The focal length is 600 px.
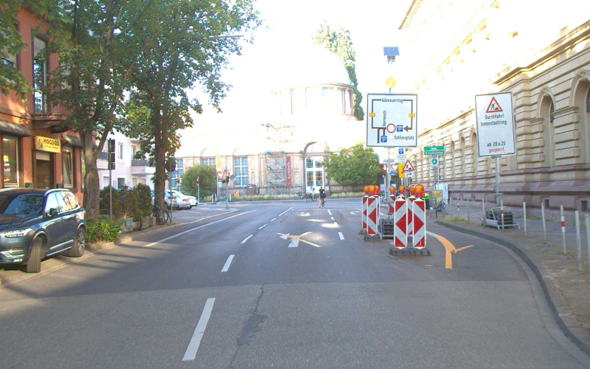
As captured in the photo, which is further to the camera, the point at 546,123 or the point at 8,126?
the point at 546,123

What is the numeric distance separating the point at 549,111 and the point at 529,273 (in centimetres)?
1340

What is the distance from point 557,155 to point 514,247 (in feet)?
25.3

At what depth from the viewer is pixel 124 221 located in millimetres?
22461

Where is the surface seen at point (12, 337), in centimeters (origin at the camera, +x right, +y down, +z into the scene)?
(-323, 167, 694)

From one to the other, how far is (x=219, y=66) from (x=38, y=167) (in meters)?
8.87

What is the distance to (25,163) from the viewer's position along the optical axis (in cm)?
2255

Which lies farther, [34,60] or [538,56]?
[34,60]

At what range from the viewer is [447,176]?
4376 cm

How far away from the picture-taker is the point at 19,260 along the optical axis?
42.0 ft

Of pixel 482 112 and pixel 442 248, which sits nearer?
pixel 442 248

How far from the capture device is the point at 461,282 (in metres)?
9.49

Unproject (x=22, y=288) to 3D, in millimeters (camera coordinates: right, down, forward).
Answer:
(-4877, 1772, 10856)

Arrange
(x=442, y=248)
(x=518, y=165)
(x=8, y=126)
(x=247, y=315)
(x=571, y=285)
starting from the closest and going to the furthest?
(x=247, y=315), (x=571, y=285), (x=442, y=248), (x=8, y=126), (x=518, y=165)

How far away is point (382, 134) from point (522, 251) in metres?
6.44

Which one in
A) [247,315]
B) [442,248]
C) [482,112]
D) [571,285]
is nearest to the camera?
[247,315]

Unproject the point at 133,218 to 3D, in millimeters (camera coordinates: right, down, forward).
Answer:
(-6280, 1271, 23489)

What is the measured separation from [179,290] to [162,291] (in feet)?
0.85

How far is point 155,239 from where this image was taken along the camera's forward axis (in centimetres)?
2121

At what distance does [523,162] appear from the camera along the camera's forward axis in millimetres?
23799

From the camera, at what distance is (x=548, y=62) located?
2164 centimetres

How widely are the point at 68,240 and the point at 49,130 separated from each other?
10775 millimetres

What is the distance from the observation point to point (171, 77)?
1041 inches
